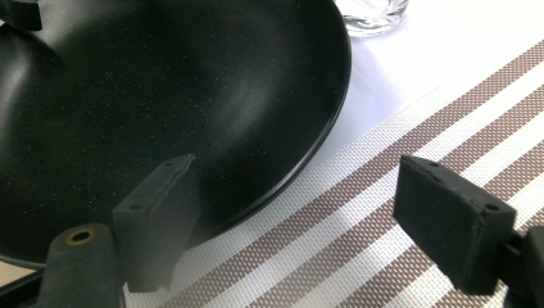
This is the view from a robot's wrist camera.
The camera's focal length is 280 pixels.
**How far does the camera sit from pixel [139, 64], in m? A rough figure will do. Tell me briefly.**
Along the camera's viewing axis, pixel [139, 64] is 0.18 m out.

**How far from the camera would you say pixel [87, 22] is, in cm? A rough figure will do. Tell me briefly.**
The camera sees pixel [87, 22] at a depth of 20 cm.

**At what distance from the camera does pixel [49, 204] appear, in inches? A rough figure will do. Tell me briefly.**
The distance between the lens and pixel [49, 204] is 5 in.

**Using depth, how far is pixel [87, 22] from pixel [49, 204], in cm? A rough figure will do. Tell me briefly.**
From pixel [87, 22] to pixel [49, 204] it is 13 cm.

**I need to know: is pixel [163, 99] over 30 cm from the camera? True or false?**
False

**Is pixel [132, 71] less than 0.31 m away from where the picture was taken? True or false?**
True

